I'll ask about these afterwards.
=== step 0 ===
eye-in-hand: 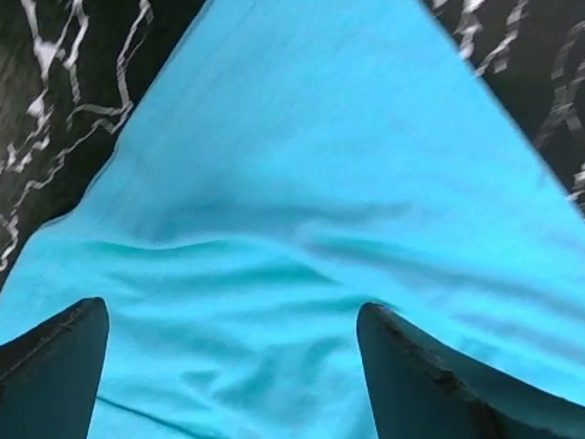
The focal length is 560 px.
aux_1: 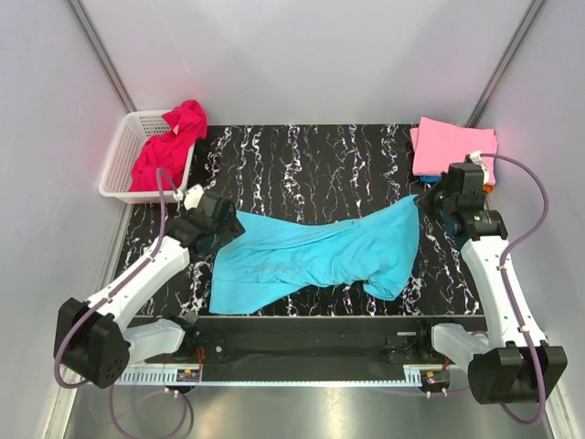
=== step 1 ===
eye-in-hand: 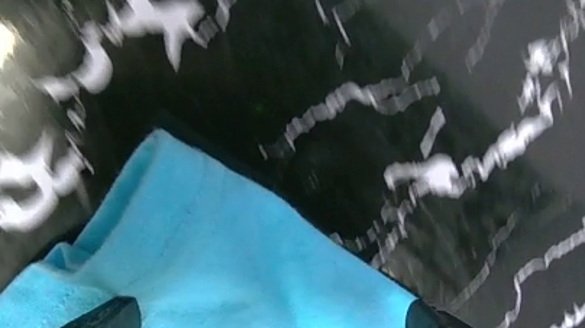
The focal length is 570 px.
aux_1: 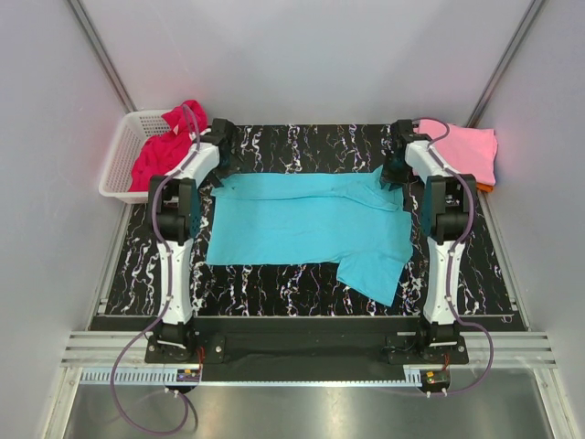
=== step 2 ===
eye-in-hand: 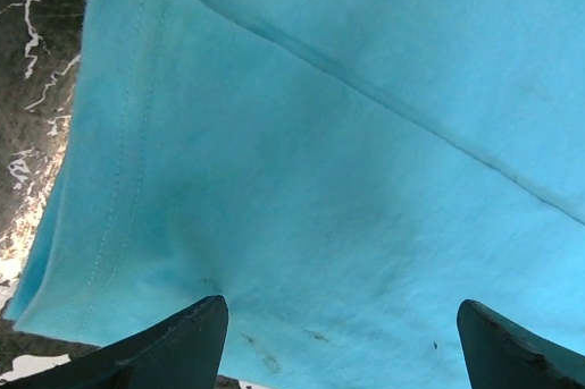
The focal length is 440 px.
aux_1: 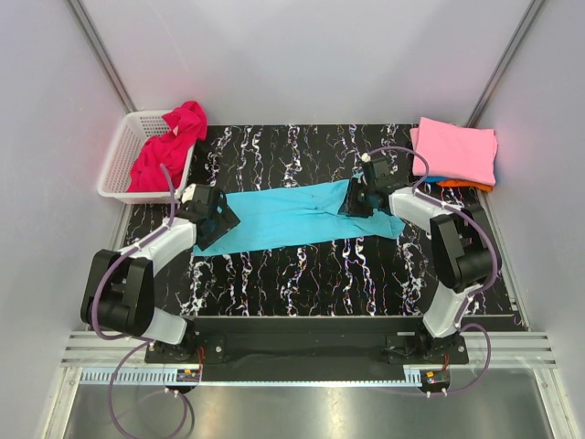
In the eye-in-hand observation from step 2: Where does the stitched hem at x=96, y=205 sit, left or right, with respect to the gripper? left
